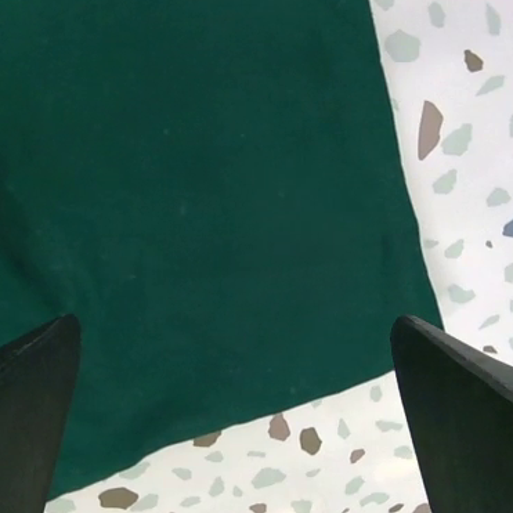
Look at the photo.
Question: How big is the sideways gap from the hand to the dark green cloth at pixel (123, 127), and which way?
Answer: Left 4.8cm

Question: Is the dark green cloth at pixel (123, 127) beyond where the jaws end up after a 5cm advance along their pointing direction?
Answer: Yes

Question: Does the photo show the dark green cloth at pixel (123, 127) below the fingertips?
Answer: No

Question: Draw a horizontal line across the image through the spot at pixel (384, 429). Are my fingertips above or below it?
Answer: Above

